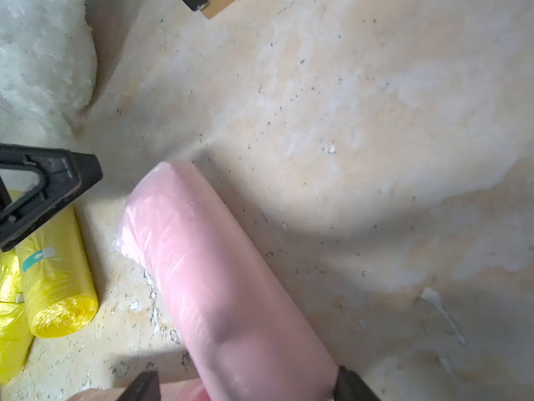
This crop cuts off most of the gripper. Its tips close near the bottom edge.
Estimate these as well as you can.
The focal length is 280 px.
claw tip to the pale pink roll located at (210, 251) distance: 5.3 cm
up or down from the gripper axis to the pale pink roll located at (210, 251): up
